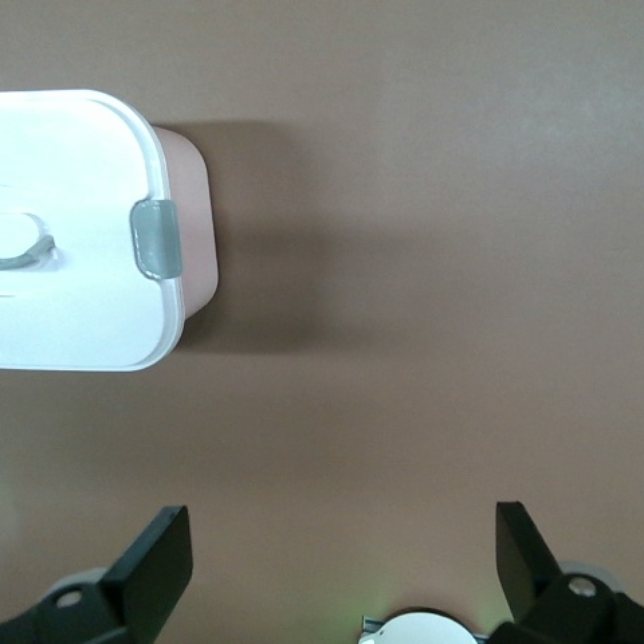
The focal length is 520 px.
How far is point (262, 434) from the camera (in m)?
0.646
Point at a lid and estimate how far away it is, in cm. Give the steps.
Position in the image: (63, 255)
Endpoints: (65, 91), (65, 369)
Apparent size = 369 - 91 = 278 px
Real size: about 24.2 cm
Distance from the camera = focal length * real size / apparent size = 520 * 24.2 / 278 = 45.3 cm
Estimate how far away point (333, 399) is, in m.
0.616
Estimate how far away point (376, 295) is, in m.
0.571
